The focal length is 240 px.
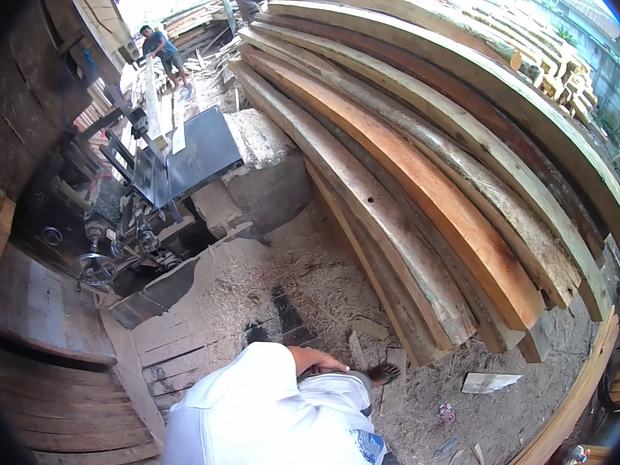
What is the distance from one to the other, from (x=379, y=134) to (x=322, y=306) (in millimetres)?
1080

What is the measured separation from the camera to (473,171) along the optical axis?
1.953 feet

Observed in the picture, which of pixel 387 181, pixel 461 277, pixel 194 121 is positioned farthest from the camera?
pixel 194 121

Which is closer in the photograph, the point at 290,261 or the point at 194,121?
the point at 194,121

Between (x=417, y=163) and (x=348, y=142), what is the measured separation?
1.249 ft

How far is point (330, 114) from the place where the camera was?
978 millimetres

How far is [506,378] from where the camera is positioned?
89.0 cm

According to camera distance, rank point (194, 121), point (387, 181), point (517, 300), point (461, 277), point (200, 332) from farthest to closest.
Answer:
point (200, 332), point (194, 121), point (387, 181), point (461, 277), point (517, 300)

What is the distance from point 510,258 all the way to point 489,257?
0.258 ft

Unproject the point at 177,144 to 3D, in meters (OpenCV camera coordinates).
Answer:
(-0.770, -0.510, 1.161)

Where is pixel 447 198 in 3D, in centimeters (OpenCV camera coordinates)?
(42.6, -10.5, 64.8)

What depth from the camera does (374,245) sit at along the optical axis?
2.922 feet

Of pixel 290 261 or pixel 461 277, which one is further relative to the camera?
pixel 290 261

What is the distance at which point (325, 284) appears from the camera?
5.048 feet

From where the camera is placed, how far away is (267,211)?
4.772ft

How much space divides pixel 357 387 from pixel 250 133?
50.88 inches

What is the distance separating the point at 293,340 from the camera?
1373mm

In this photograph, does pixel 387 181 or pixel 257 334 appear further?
pixel 257 334

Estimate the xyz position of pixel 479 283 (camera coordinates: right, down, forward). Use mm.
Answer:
(536, 164, 607)

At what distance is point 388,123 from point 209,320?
158.7cm

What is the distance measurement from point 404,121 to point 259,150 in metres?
0.736

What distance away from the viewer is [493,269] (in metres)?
0.524

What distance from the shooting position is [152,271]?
168.3 centimetres
